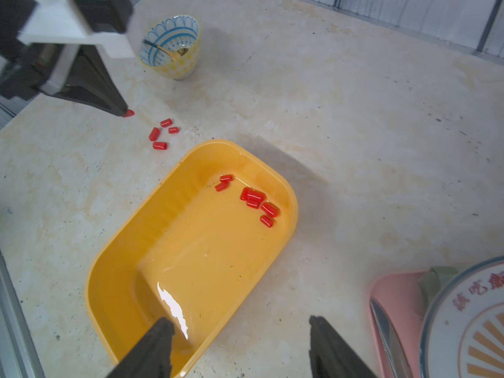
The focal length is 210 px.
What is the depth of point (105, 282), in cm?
25.7
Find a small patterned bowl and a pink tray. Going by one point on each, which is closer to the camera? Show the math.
Small patterned bowl: at (175, 34), depth ≈ 40.4 cm
Pink tray: at (396, 293), depth ≈ 22.5 cm
Comparison: 22.5 < 40.4
Closer to the camera: pink tray
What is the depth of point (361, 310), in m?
0.232
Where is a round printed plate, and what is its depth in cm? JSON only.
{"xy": [485, 336], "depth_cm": 18.9}
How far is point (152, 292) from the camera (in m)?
0.290
